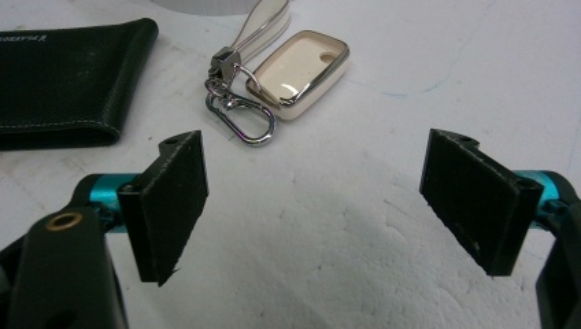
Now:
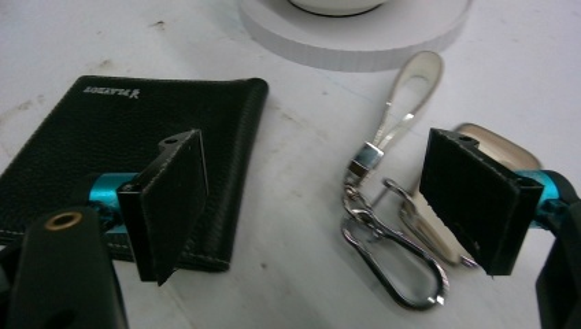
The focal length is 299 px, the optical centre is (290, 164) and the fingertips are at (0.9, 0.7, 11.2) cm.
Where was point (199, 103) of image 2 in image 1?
[97, 38]
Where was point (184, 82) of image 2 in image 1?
[85, 28]
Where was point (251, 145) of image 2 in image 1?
[142, 65]
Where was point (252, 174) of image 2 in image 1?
[144, 85]
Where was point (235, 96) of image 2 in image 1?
[127, 29]
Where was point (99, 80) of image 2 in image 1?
[9, 32]
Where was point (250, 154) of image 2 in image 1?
[139, 68]
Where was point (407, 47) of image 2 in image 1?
out of view
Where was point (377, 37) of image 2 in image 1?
out of view
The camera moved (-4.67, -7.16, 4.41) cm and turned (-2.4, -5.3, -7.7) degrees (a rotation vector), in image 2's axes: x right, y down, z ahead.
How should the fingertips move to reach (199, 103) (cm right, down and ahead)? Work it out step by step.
Same point in image 1: (97, 38)
Lens distortion: small
With the camera's turn undone = (97, 38) rotated by (2.4, 5.3, 7.7) degrees = (149, 7)
Parallax in y = 7 − 103 = -96 px
Pixels from centre = 7 − 164 = -157 px
Depth = (focal length × move down − pixels from centre × move ahead) / parallax = (299 × (-7.16) − (-157) × 4.41) / (-96) = (-2140.84 − (-692.37)) / (-96) = -1448.47 / (-96) = 15.1 cm
Right of the camera = (x − centre x) × depth / focal length = (199 − 290) × 15.1 / 299 = -4.6 cm
Down from the camera = (y − centre y) × depth / focal length = (103 − 164) × 15.1 / 299 = -3.1 cm
From the fingertips = (right, down, depth) − fingertips = (-4.6, -3.1, 15.1) − (0.9, 0.7, 11.2) = (-5.5, -3.8, 3.9) cm
Would the fingertips close on that exact spot? no
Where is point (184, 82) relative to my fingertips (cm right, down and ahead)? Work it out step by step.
Same point in image 1: (85, 28)
Lens distortion: small
With the camera's turn undone = (85, 28) rotated by (2.4, 5.3, 7.7) degrees = (139, -3)
Parallax in y = -3 − 82 = -85 px
Pixels from centre = -3 − 164 = -167 px
Depth = (focal length × move down − pixels from centre × move ahead) / parallax = (299 × (-7.16) − (-167) × 4.41) / (-85) = (-2140.84 − (-736.47)) / (-85) = -1404.37 / (-85) = 16.5 cm
Right of the camera = (x − centre x) × depth / focal length = (184 − 290) × 16.5 / 299 = -5.8 cm
Down from the camera = (y − centre y) × depth / focal length = (82 − 164) × 16.5 / 299 = -4.5 cm
From the fingertips = (right, down, depth) − fingertips = (-5.8, -4.5, 16.5) − (0.9, 0.7, 11.2) = (-6.7, -5.2, 5.3) cm
Would the fingertips close on that exact spot? no
